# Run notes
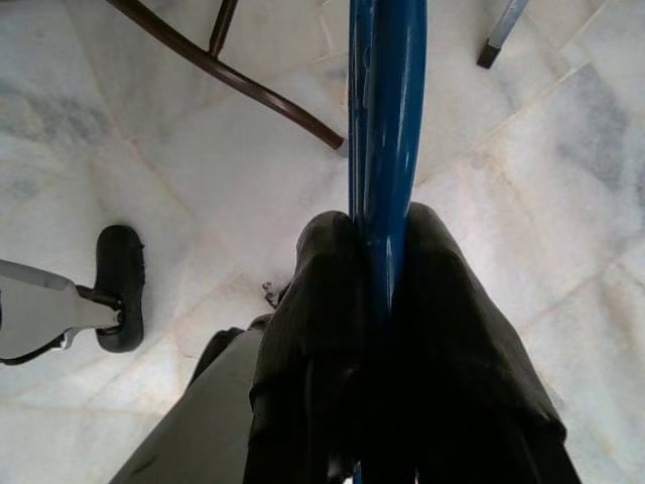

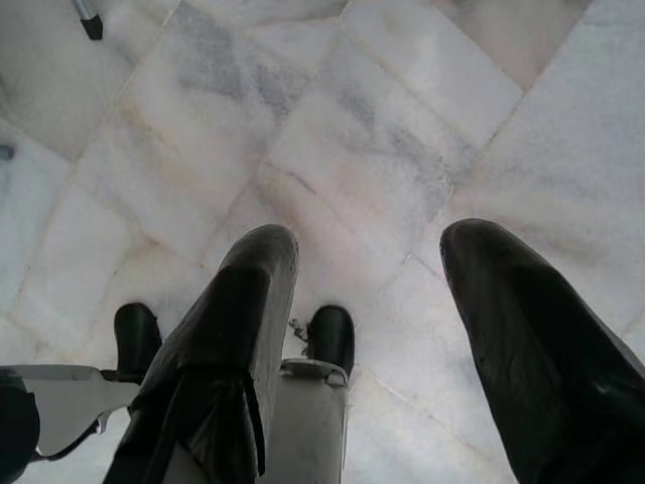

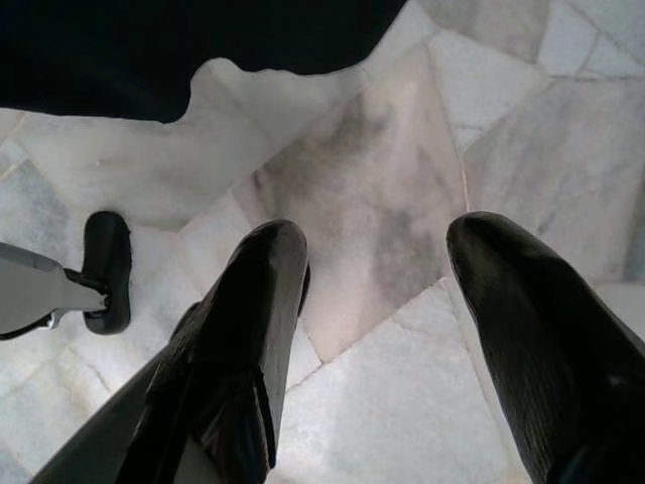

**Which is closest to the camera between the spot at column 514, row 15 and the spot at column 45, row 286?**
The spot at column 45, row 286.

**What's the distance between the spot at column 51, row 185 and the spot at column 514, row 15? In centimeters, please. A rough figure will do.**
77cm.

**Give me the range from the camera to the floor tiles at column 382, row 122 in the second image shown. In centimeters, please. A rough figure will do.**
63cm.

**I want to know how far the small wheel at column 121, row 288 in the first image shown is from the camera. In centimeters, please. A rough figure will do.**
59cm.

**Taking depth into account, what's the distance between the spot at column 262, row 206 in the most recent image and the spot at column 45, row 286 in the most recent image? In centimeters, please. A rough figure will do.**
30cm.

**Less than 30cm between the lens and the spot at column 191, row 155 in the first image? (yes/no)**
No.

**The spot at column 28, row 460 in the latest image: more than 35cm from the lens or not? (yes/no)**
Yes.

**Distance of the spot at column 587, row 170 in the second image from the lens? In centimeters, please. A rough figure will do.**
61cm.

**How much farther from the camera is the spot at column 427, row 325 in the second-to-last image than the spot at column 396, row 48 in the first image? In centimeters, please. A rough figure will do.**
56cm.

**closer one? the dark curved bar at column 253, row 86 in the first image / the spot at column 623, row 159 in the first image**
The dark curved bar at column 253, row 86 in the first image.

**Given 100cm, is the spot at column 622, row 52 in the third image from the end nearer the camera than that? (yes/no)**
Yes.

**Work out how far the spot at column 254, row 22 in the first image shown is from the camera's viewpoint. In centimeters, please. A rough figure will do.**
62cm.

